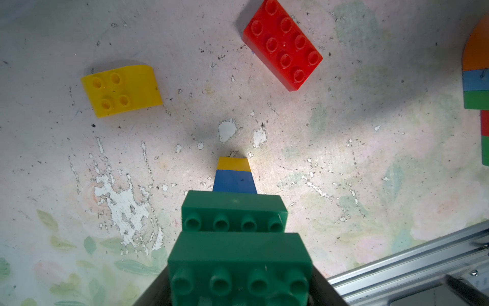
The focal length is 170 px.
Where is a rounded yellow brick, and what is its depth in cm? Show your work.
Position in the image: (121, 90)
Edge pixels: (88, 97), (156, 82)
Apparent span = sqrt((156 - 88)^2 + (97 - 82)^2) = 70 px
Physical span: about 5.9 cm
Depth = focal length * physical span / apparent span = 170 * 5.9 / 70 = 14.3 cm
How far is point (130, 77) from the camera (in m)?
0.144
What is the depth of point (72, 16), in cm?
14.3
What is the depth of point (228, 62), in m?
0.159
